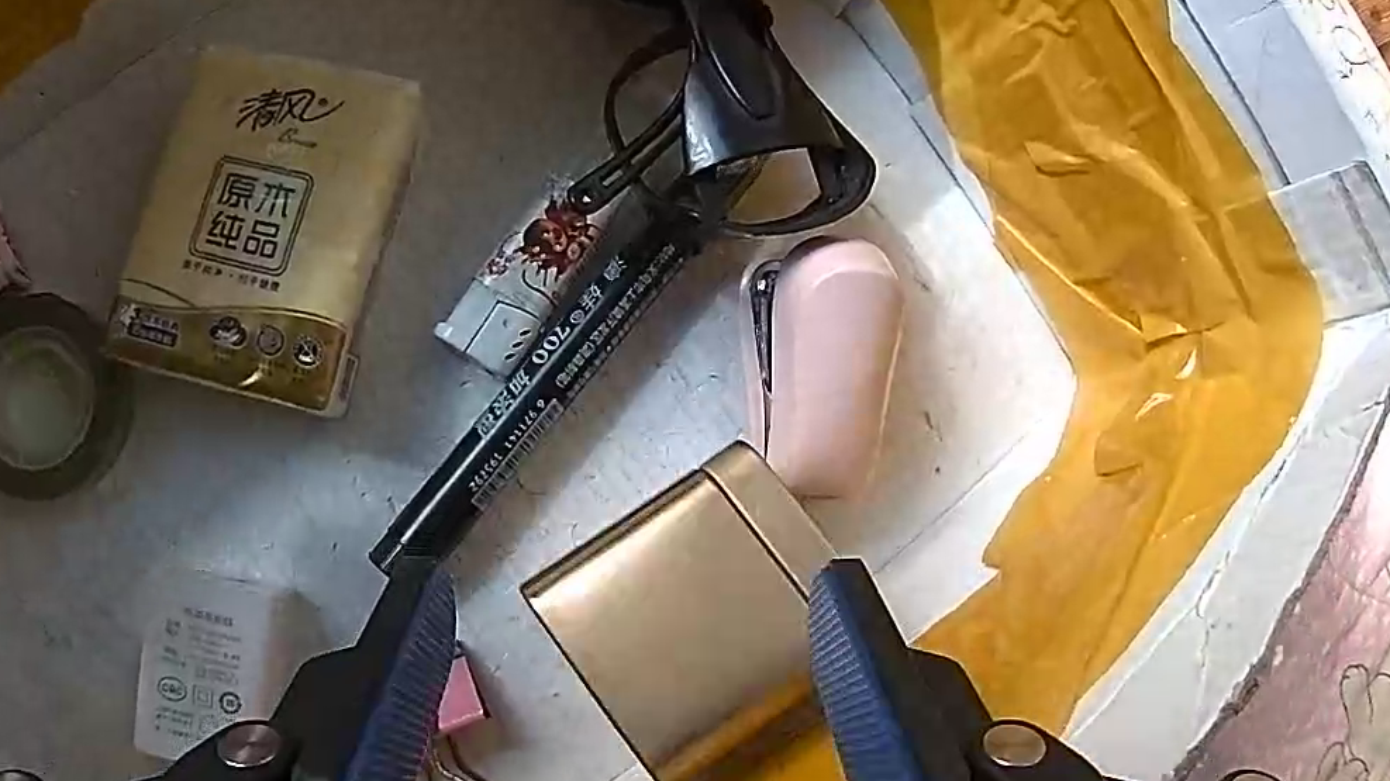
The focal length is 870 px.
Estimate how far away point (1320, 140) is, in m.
0.12
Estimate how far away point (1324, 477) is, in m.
0.10
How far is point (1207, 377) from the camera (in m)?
0.17
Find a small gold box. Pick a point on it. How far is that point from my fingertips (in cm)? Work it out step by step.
Where the fingertips would meet: at (636, 593), depth ~ 12.9 cm
Small gold box: at (680, 610), depth ~ 14.6 cm
Ahead = object depth - fingertip depth = 14.6 - 12.9 = 1.7 cm
Right of the fingertips ~ 0.8 cm
Down from the fingertips ~ 0.8 cm
Straight-line distance = sqrt(ahead**2 + right**2 + down**2) = sqrt(1.7**2 + 0.8**2 + 0.8**2) = 2.0 cm
